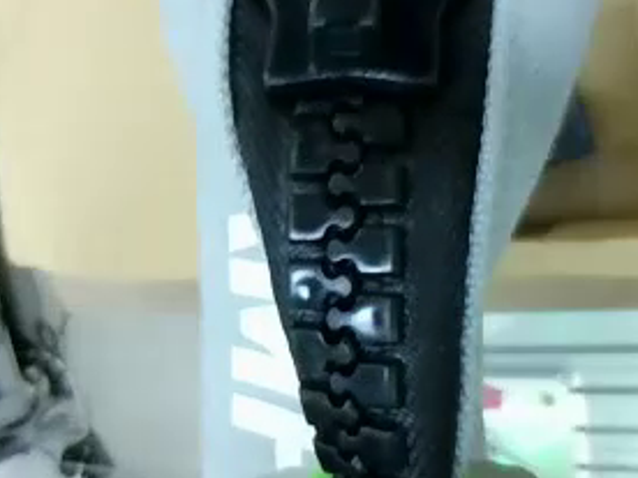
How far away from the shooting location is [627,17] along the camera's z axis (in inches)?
13.21

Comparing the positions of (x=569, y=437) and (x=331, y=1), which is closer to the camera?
(x=331, y=1)

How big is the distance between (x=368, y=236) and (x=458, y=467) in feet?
0.108

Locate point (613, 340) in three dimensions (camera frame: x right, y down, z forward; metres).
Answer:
(0.191, 0.067, 0.524)

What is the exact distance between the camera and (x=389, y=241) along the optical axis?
0.102 metres

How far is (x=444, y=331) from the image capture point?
0.339 ft

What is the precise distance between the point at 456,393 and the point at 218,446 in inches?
3.24

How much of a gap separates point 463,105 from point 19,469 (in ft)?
7.029

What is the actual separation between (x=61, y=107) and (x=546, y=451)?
1.274 feet

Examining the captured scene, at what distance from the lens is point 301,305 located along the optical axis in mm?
104

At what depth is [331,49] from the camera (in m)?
0.106

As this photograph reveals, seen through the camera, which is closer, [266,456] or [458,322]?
[458,322]

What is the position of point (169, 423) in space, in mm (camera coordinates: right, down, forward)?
(-356, 441, 1959)

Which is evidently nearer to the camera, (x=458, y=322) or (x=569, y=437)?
(x=458, y=322)

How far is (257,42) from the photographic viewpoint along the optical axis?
0.375 feet

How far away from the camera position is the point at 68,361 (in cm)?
206.2

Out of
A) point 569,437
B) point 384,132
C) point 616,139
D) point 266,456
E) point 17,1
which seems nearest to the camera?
point 384,132

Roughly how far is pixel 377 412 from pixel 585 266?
216mm

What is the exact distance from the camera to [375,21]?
0.106m

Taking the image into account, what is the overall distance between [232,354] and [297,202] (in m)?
0.069

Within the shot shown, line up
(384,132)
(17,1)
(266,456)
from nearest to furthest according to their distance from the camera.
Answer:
(384,132), (266,456), (17,1)

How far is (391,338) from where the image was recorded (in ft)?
0.331

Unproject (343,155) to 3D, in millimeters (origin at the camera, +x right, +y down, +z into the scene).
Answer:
(3, -10, 104)
